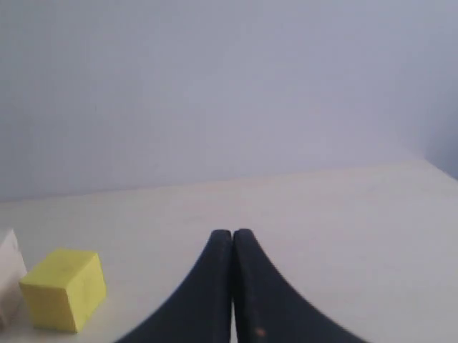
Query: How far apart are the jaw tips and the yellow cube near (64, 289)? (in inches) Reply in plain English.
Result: The gap is 12.6 in.
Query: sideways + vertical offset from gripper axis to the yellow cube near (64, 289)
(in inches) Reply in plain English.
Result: It's 6.6 in left and 7.2 in down.
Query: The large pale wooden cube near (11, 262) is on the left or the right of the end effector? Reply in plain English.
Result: My answer: left.
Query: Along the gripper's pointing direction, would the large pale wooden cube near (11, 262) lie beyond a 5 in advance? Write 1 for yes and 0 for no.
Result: 1
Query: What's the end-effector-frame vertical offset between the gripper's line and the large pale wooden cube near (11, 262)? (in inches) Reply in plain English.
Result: 7.9 in down in the tool frame.
